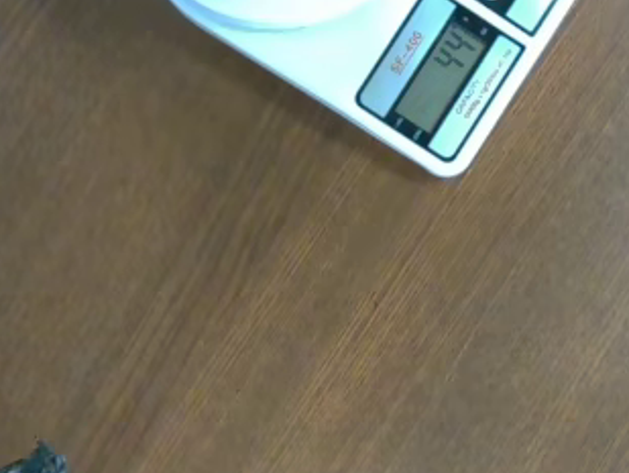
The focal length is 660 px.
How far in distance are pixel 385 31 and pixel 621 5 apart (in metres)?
0.122

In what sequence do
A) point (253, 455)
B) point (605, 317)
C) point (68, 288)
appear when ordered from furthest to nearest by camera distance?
1. point (68, 288)
2. point (253, 455)
3. point (605, 317)

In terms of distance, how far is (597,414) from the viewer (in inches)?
11.86

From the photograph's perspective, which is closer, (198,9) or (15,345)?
(198,9)

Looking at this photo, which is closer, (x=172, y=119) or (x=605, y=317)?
(x=605, y=317)

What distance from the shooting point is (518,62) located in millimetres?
313

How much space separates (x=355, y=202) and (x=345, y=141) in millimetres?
32

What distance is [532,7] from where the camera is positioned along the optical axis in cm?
31.4

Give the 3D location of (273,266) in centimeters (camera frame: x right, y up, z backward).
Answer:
(-2.0, -1.5, -33.6)

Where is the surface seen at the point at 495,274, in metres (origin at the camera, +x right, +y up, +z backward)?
(0.089, -0.019, -0.317)

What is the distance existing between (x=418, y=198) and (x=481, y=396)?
0.334 feet

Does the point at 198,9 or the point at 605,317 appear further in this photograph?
the point at 198,9

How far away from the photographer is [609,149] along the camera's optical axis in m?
0.315

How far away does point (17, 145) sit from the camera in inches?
14.45

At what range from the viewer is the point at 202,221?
34.5 cm

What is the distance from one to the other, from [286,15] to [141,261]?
142 mm

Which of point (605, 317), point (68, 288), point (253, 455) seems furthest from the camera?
point (68, 288)

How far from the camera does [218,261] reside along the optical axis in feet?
1.119

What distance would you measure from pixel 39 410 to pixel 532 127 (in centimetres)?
28.7

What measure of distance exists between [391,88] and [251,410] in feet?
0.561

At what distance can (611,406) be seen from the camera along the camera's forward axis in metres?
0.301

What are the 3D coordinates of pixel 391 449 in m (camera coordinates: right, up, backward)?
(0.038, -0.104, -0.316)

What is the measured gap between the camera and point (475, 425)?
0.310m
